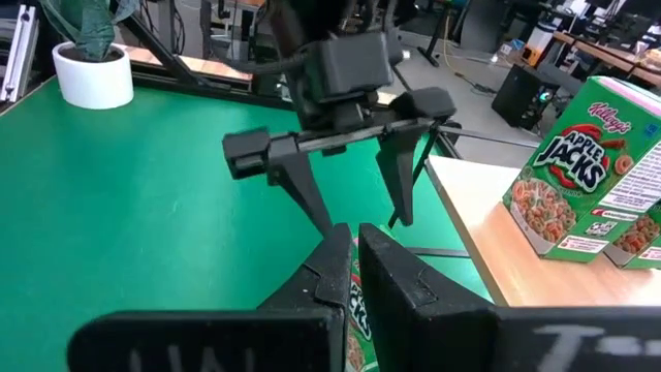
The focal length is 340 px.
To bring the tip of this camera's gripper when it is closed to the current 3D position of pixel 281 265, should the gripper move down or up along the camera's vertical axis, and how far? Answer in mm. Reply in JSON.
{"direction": "down", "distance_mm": 72}

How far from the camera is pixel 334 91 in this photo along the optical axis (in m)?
0.21

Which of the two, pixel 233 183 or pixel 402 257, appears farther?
pixel 233 183

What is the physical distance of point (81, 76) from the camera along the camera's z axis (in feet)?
1.63

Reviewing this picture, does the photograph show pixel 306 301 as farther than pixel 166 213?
No

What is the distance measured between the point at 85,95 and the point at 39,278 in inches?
12.81

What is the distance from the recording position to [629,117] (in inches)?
8.14

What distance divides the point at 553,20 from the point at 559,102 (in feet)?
3.40

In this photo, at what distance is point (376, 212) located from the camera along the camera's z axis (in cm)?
48.8

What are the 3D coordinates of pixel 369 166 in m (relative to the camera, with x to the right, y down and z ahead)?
(0.071, -0.030, 0.580)

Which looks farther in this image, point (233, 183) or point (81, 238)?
point (233, 183)

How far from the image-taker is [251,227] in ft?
1.35

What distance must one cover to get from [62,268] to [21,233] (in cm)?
6.6

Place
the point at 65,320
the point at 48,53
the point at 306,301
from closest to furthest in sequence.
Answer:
the point at 306,301, the point at 65,320, the point at 48,53

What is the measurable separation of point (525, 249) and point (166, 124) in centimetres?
52.3

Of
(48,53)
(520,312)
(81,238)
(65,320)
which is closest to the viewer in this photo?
(520,312)

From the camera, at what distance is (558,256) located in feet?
0.84

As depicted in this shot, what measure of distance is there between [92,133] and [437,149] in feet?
1.98

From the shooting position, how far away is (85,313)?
29.0 cm

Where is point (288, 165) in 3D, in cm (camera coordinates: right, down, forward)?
(-2.8, -1.3, 23.9)

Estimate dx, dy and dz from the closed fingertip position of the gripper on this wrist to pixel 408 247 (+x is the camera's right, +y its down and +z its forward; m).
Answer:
(0.096, 0.065, 0.337)

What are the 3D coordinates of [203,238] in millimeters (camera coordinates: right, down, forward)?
(-141, 61, 383)

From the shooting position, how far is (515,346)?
0.04 meters

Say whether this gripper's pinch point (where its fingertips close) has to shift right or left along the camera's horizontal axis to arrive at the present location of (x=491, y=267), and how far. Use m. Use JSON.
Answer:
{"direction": "right", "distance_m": 0.105}

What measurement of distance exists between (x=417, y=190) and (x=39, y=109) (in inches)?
23.46

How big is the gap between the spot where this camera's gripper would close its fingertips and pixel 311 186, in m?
0.14

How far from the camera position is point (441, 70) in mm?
4254
